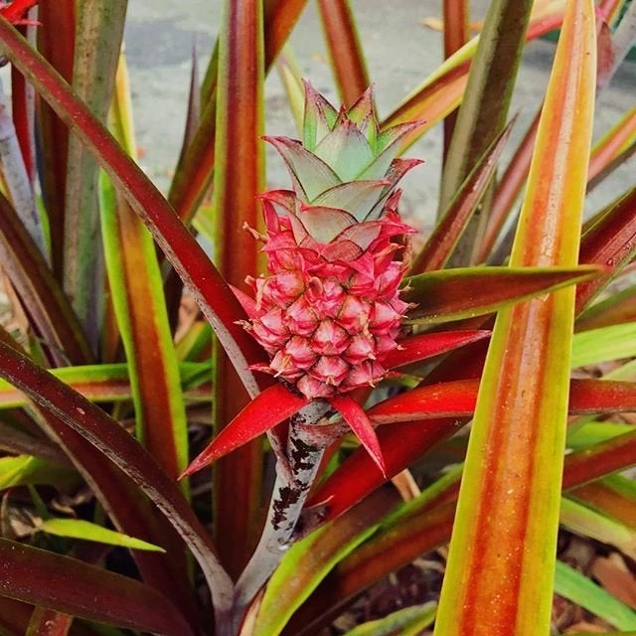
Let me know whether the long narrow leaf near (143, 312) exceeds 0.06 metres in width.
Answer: No
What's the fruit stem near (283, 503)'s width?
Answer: 0.019 metres
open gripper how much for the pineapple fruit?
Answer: 0.071 metres
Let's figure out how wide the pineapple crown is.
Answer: 0.085 metres
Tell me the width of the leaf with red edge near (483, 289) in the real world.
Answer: 0.023 metres
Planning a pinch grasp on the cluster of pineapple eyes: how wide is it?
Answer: 0.069 metres
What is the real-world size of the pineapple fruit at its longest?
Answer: 0.156 metres
